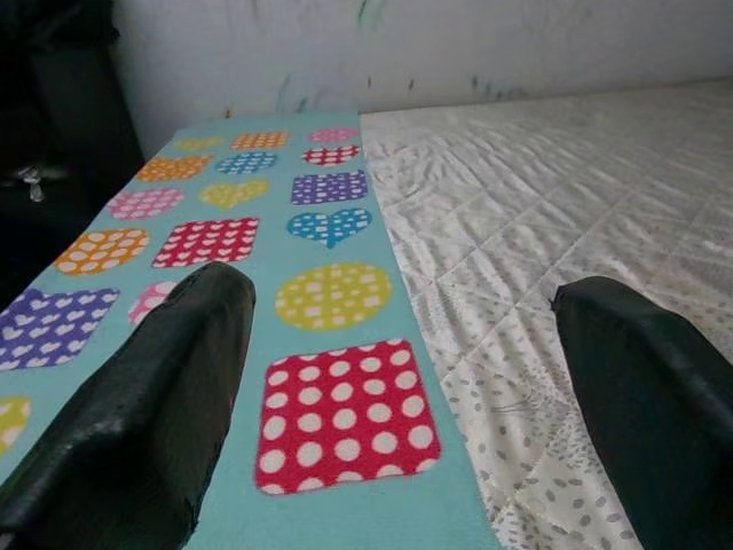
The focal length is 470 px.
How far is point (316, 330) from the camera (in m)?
0.471
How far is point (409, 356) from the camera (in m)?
0.422
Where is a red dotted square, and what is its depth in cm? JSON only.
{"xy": [347, 418], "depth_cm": 36.7}
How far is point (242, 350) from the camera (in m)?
0.096
